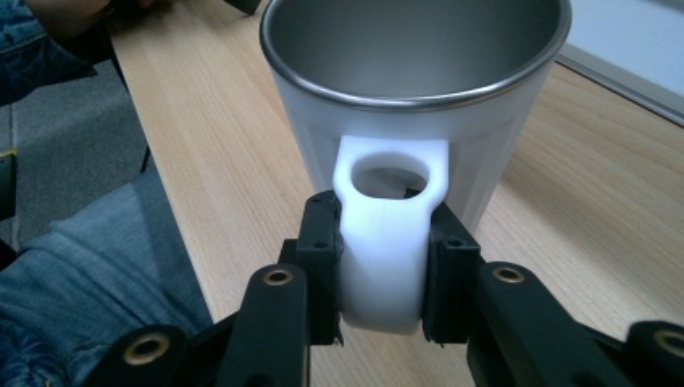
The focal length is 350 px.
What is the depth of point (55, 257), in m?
0.286
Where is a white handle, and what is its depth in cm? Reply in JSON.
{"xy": [383, 223], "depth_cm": 7.6}
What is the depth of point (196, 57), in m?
0.282
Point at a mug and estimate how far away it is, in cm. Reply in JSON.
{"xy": [436, 126], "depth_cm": 8.5}
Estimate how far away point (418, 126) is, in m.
0.085
